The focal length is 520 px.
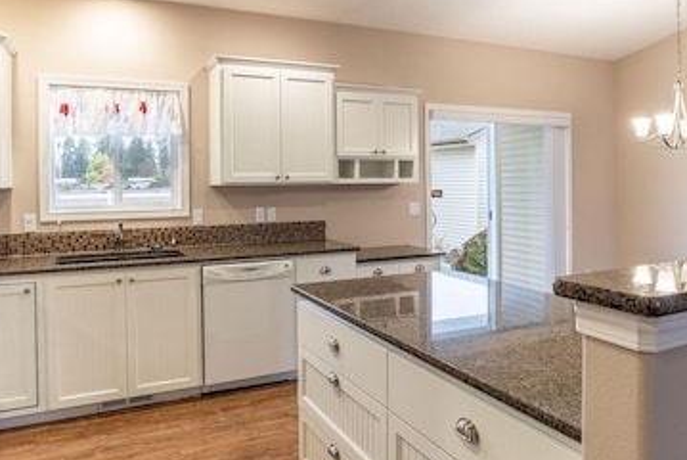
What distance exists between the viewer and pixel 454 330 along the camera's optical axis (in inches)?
65.7

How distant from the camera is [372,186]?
454cm

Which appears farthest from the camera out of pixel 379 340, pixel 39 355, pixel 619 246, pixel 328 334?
pixel 619 246

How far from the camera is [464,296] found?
2.11 meters

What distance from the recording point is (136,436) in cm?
300

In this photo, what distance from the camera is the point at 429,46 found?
4689mm

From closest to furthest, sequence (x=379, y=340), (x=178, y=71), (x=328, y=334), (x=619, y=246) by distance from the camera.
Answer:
1. (x=379, y=340)
2. (x=328, y=334)
3. (x=178, y=71)
4. (x=619, y=246)

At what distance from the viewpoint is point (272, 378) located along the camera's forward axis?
3.75 meters

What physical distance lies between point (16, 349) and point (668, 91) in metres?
6.00

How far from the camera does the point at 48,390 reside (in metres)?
3.09

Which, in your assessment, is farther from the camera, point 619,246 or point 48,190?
point 619,246

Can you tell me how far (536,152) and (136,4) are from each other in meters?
4.21

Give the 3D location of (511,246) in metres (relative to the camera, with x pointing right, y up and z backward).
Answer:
(1.85, -0.15, -5.81)

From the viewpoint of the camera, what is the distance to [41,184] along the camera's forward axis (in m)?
3.44

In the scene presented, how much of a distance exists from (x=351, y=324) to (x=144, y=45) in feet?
9.37

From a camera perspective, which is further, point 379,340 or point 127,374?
point 127,374

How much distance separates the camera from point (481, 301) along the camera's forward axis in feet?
6.65

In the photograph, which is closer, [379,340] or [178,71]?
[379,340]

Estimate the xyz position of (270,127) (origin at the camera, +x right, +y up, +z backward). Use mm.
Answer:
(-543, 771, -3790)

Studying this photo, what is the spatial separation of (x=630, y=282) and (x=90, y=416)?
10.7 feet

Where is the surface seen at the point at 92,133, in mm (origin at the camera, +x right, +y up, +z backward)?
(-1756, 687, -3561)

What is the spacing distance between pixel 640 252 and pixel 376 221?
3.10 m

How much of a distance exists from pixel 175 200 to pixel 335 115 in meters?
1.38
